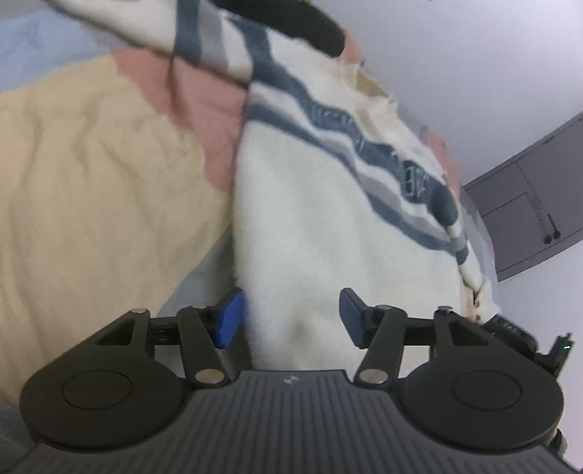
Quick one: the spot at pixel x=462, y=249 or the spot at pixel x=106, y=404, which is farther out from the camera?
The spot at pixel x=462, y=249.
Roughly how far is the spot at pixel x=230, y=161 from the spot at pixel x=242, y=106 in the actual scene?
8.5 centimeters.
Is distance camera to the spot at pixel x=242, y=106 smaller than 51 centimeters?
Yep.
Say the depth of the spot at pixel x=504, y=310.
106.1 centimeters.
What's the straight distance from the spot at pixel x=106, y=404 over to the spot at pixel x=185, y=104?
24.0 centimeters.
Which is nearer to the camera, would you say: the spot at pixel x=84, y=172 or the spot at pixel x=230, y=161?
The spot at pixel x=84, y=172.
